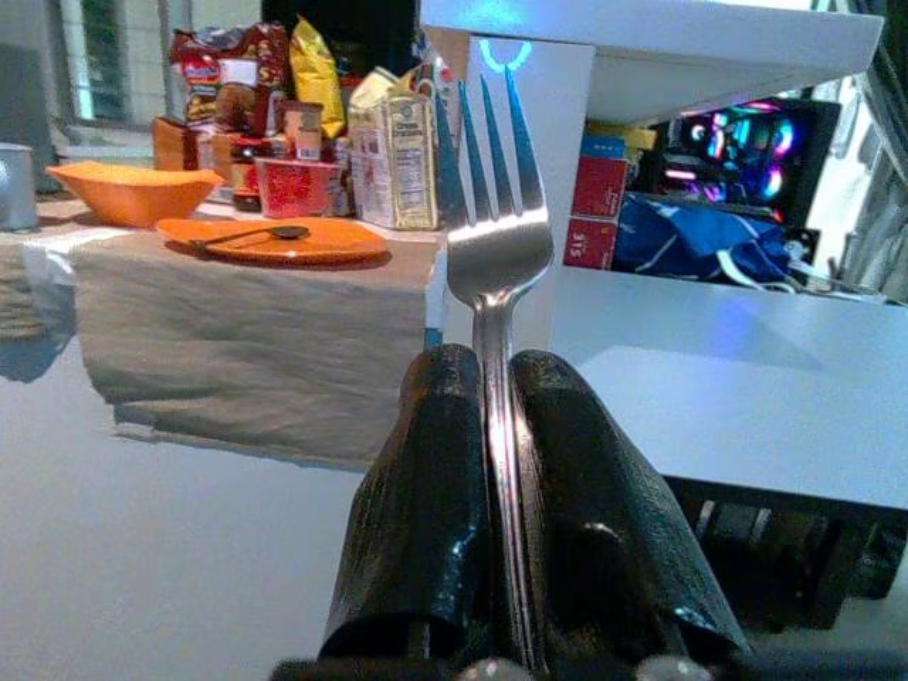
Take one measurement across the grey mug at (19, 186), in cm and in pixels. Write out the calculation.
True span: about 8.1 cm
Opposite edges: (19, 145), (19, 229)
Span in the image = 229 - 145 = 84 px
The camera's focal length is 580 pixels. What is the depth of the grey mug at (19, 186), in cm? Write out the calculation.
Depth = focal length * true span / span in the image = 580 * 8.1 / 84 = 55.9 cm
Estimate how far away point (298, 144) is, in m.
0.78
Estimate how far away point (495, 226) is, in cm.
12.2
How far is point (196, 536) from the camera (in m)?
0.63
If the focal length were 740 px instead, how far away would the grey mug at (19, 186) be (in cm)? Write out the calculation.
Depth = focal length * true span / span in the image = 740 * 8.1 / 84 = 71.4 cm
